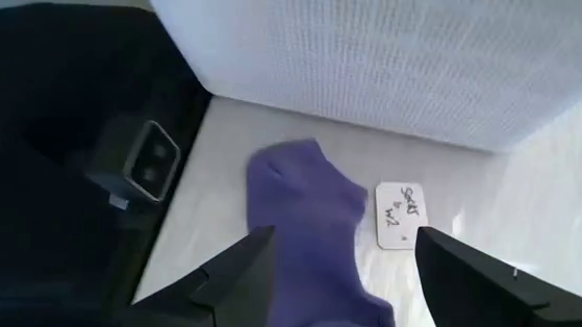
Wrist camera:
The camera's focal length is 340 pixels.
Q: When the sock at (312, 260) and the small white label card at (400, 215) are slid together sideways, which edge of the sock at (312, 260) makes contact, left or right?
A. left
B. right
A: B
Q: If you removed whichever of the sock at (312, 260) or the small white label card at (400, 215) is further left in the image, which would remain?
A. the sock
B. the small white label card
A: B
